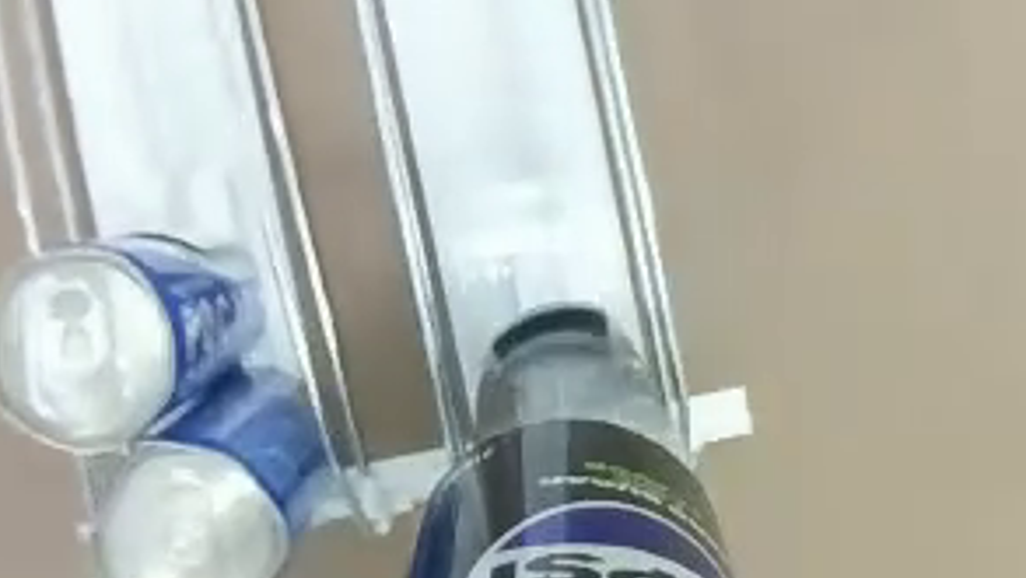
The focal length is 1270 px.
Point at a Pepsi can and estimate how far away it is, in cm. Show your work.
Pixel: (106, 331)
Edges: (106, 243), (139, 429)
Size in the image = sqrt((139 - 106)^2 + (429 - 243)^2) = 189 px
Real size ≈ 4.8 cm
Distance = focal length * real size / size in the image = 1270 * 4.8 / 189 = 32.3 cm
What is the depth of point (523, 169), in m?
0.432
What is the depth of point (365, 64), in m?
0.426
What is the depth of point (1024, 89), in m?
0.436
